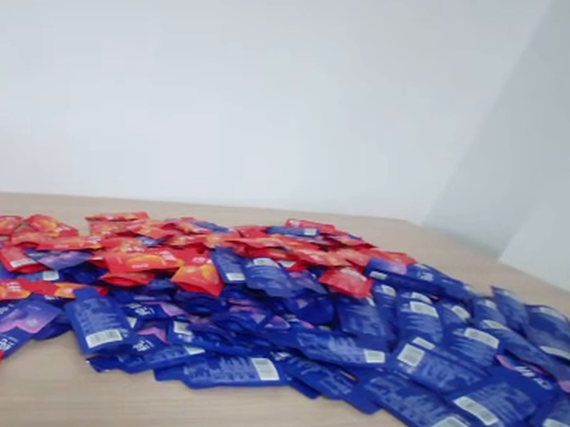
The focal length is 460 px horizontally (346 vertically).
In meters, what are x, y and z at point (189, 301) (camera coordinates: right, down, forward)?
(-0.119, 0.148, 0.562)

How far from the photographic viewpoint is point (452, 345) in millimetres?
645

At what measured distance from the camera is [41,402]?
364 mm

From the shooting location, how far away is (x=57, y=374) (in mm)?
413

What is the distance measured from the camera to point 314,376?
0.52 m

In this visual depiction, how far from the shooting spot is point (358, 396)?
1.686 feet

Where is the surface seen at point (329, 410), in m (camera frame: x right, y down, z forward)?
(0.042, 0.266, 0.481)

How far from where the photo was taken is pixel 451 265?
1217 mm

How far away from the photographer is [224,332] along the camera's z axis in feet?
1.74

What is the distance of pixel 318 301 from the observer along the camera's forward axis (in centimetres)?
64.7

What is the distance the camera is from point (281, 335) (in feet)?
1.82
